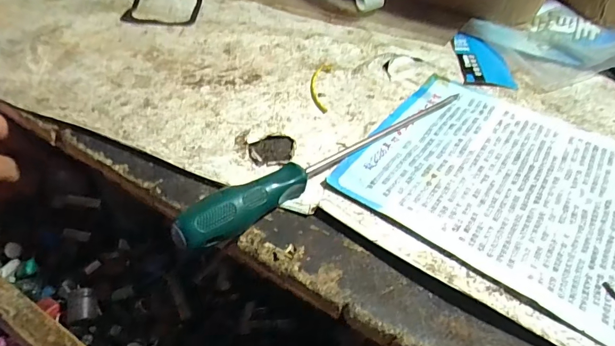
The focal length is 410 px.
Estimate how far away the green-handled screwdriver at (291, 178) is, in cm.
31.0
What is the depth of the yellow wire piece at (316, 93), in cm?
39.3
